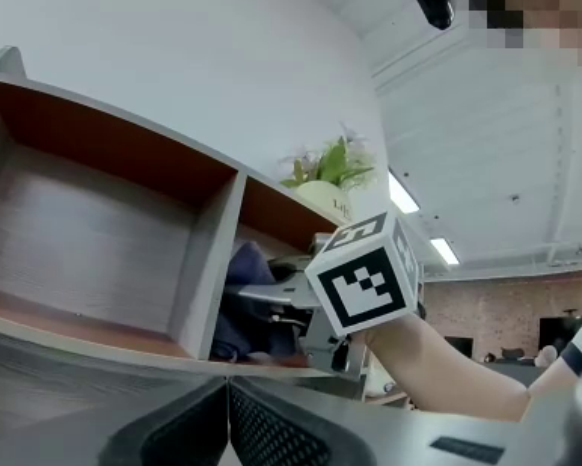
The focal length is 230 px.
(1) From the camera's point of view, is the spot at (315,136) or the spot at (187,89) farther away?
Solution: The spot at (315,136)
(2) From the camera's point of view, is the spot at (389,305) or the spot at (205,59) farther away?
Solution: The spot at (205,59)
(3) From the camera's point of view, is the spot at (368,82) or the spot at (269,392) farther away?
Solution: The spot at (368,82)
